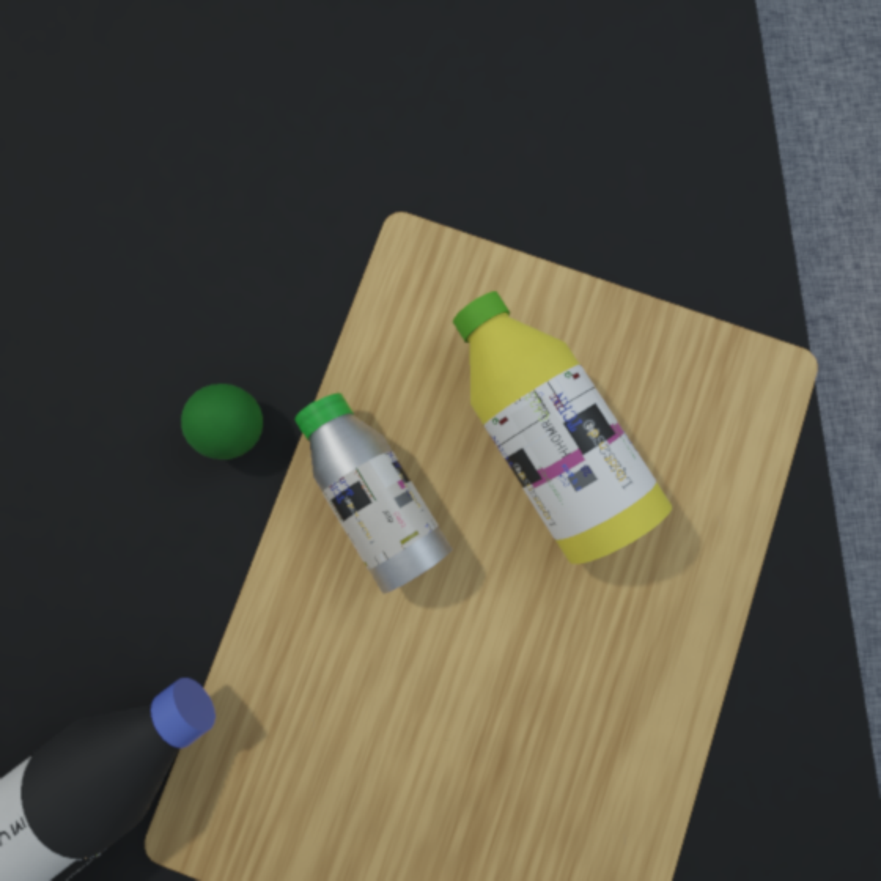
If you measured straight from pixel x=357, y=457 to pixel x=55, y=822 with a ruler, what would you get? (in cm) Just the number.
21.3
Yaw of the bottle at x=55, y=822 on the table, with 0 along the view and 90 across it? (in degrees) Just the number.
51
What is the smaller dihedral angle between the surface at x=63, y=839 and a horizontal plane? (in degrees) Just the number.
23
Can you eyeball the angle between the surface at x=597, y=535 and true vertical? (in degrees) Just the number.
58
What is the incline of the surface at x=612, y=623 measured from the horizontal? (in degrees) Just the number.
0
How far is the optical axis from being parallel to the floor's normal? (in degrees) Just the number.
6
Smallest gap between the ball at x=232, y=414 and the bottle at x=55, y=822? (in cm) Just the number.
11.6
